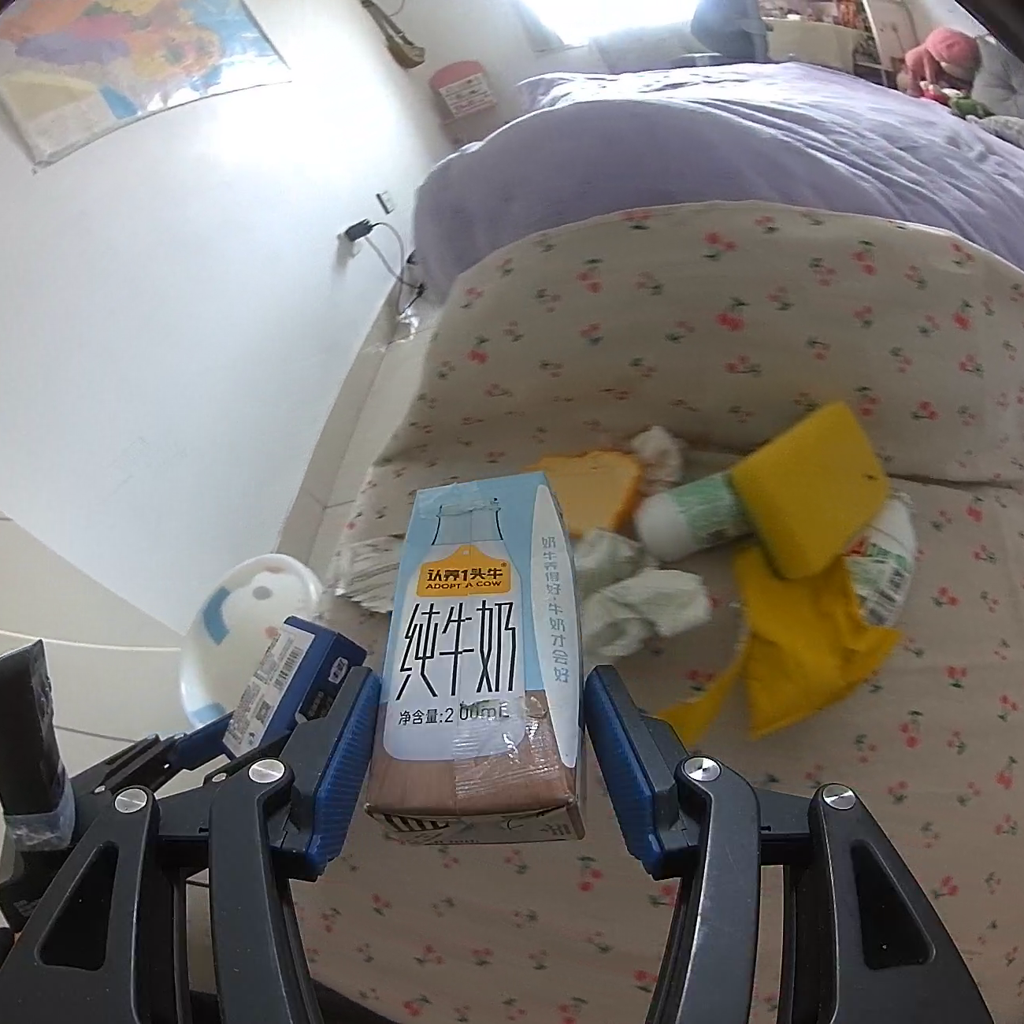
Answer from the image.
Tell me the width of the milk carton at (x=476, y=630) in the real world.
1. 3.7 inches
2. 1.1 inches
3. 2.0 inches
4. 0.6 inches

3

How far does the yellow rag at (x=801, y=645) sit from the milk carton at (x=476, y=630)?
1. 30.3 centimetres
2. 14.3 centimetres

2

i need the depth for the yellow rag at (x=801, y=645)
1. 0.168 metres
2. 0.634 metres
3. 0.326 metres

1

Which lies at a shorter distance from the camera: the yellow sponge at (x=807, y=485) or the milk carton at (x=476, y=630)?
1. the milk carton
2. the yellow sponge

1

